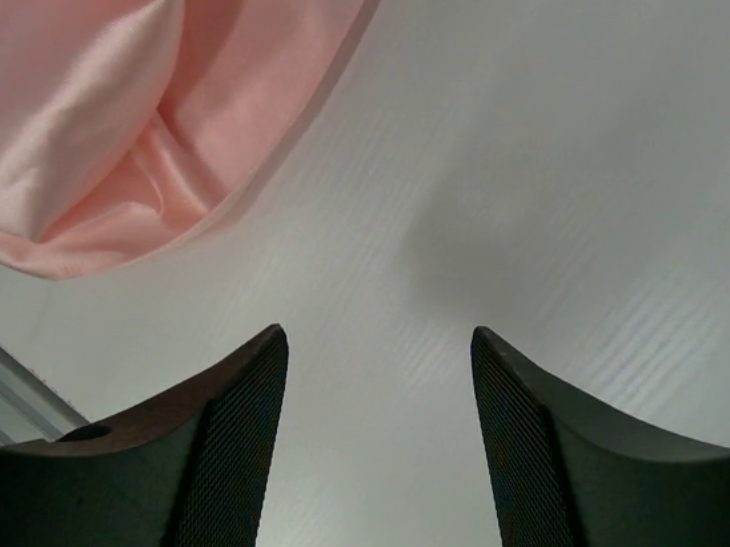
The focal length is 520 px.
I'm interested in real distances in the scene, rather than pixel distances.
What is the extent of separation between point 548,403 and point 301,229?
18.3 cm

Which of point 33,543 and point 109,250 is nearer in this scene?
point 33,543

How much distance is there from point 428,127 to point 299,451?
6.88 inches

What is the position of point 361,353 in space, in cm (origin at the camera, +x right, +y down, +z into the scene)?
(-0.1, 3.9, 25.3)

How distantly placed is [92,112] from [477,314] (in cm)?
18.0

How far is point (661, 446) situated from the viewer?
0.066 meters

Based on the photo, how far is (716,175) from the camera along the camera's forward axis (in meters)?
0.197

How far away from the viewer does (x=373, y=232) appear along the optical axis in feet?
0.799

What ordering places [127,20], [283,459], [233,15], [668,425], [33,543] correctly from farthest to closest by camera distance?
[283,459], [233,15], [668,425], [127,20], [33,543]

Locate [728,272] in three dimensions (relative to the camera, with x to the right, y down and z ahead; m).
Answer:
(0.144, -0.001, 0.200)

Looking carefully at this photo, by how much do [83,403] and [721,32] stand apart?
367mm

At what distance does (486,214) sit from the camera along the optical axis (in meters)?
0.226

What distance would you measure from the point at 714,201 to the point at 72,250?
29.3 centimetres

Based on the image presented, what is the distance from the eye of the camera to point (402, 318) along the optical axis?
0.803ft

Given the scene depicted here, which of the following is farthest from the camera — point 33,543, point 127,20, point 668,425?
point 668,425

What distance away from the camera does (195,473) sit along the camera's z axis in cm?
7.9

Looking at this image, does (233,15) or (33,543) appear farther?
(233,15)

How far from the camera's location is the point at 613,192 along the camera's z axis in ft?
0.686

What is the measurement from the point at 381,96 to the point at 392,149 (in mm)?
24

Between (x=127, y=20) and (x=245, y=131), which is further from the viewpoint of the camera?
(x=245, y=131)

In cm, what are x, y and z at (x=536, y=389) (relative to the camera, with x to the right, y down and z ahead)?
(3.2, 2.2, 9.6)

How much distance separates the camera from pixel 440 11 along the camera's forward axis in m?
0.221

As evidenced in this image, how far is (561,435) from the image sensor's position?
2.92 inches
